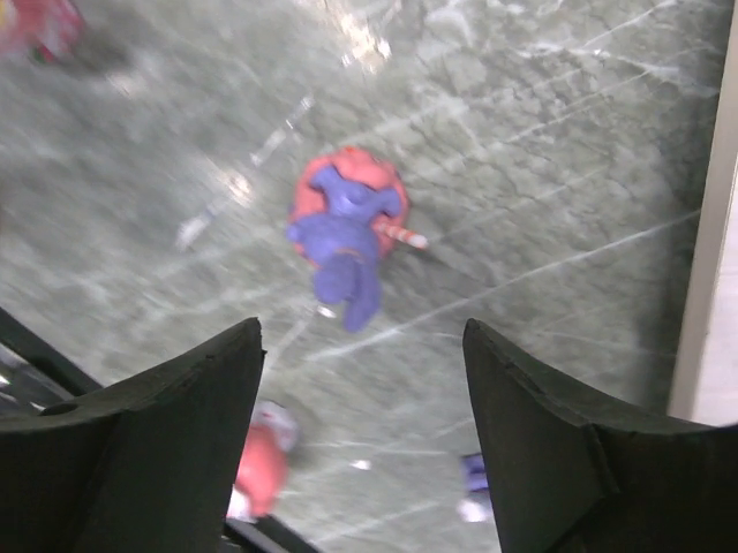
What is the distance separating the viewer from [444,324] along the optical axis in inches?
10.38

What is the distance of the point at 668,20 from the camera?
0.713ft

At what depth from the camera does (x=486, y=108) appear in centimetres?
23.0

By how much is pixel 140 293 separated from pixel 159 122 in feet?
0.32

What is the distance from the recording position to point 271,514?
308 millimetres

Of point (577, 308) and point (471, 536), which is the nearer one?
point (577, 308)

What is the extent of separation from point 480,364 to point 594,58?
184 mm

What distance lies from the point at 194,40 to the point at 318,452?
0.804 feet

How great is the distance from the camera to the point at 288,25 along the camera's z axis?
0.719 ft

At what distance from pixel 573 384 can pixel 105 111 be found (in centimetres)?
25.2

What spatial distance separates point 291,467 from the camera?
294 mm

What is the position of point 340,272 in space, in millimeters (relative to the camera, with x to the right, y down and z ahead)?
(-14, -1, 171)

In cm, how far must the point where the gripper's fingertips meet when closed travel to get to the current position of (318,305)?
11.6

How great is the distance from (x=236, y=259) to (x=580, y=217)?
19.0cm

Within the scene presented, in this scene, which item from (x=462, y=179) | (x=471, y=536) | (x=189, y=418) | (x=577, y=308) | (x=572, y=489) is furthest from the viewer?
(x=471, y=536)

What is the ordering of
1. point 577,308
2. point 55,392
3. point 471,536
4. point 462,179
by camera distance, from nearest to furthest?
1. point 462,179
2. point 577,308
3. point 55,392
4. point 471,536

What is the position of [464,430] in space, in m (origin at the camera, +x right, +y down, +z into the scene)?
(0.054, 0.098, 0.284)

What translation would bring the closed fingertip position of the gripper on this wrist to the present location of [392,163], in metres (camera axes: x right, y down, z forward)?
(0.013, -0.077, 0.088)

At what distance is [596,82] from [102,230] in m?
0.27

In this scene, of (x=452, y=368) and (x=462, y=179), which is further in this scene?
(x=452, y=368)

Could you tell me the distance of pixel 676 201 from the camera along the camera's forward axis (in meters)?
0.24

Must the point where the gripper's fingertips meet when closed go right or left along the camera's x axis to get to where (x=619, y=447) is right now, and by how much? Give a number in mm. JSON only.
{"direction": "right", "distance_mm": 34}

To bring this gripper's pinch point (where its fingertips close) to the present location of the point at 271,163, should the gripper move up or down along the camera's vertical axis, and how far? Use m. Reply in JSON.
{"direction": "up", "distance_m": 0.077}

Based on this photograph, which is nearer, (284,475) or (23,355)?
(284,475)

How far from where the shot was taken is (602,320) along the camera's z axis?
26.2 cm

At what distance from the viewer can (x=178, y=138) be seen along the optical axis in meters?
0.23

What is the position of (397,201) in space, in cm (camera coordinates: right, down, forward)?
(1.0, -3.6, 22.5)
